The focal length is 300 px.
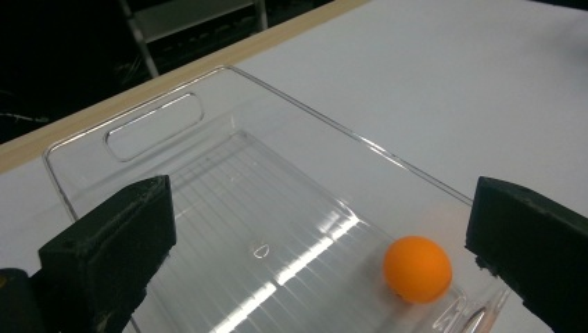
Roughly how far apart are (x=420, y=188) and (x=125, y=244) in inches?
9.85

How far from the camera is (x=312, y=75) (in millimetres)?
402

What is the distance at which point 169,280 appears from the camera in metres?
0.221

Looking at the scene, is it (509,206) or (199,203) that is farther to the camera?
(199,203)

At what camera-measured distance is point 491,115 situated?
327 millimetres

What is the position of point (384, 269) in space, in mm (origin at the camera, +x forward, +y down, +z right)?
(190, 65, 57)

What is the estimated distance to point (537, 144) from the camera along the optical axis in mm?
293

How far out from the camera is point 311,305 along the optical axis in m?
0.202

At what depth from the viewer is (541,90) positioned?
352mm

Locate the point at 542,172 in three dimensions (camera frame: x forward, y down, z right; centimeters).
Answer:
(27.0, 0.5, 22.5)

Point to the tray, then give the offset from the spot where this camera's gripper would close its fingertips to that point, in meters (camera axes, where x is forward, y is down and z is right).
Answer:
(312, 114), offset (0.231, -0.067, 0.012)

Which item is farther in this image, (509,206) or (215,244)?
(215,244)

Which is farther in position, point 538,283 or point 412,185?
point 412,185

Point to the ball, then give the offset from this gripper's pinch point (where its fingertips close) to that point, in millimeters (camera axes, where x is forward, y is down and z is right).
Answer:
(418, 271), offset (63, 54, 63)

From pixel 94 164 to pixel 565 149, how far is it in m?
0.469

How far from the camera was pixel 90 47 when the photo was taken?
46.75 inches

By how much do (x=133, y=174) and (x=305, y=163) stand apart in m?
0.171

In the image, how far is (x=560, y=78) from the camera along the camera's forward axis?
14.40 inches
